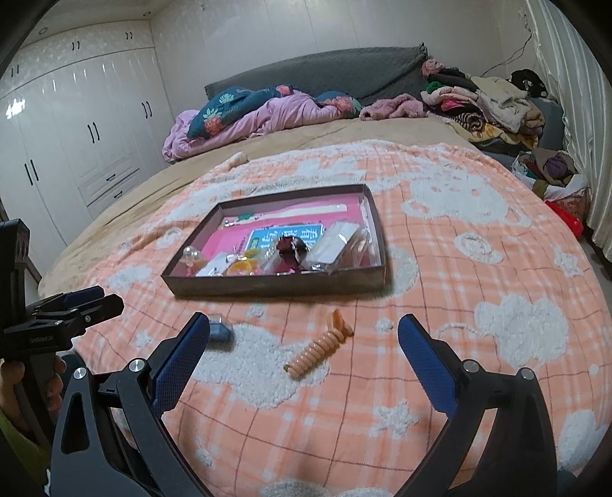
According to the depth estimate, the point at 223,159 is 106.6 centimetres from the camera.
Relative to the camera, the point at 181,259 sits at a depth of 34.1 centimetres.
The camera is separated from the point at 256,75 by 175.1 centimetres.
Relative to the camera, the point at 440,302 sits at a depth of 21.9 centimetres.
